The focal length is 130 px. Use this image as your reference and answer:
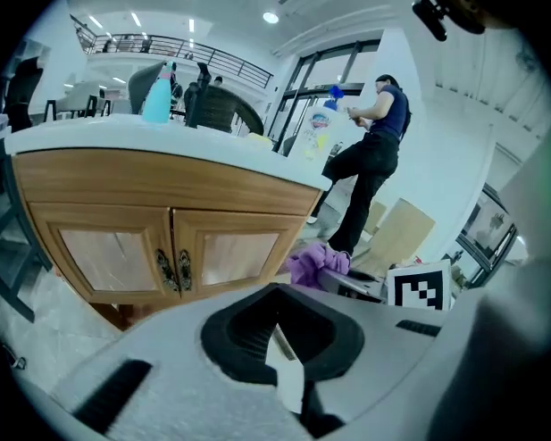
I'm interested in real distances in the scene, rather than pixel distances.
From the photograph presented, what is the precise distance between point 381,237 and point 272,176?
7.592ft

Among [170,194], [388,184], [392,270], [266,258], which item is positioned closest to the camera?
[392,270]

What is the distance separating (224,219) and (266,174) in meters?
0.102

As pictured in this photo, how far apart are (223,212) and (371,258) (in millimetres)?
2220

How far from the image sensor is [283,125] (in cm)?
404.7

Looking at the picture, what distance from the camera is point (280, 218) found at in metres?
0.285

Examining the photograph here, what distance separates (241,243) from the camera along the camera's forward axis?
0.285 metres

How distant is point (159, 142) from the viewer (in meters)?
0.110

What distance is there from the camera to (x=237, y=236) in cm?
26.7

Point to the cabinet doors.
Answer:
(123, 259)

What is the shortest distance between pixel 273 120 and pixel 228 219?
555.4 centimetres

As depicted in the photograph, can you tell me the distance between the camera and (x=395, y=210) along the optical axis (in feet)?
5.356

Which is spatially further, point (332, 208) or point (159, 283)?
point (332, 208)

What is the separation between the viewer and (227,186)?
188 millimetres

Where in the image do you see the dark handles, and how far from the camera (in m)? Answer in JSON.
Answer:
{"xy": [185, 271], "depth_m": 0.239}

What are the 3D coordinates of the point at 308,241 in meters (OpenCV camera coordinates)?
(0.300, 0.192, 1.198)

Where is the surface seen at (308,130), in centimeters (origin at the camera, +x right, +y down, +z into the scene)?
(7.3, -19.8, 25.9)

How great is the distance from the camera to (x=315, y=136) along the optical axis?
0.256 m

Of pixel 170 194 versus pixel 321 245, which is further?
pixel 321 245
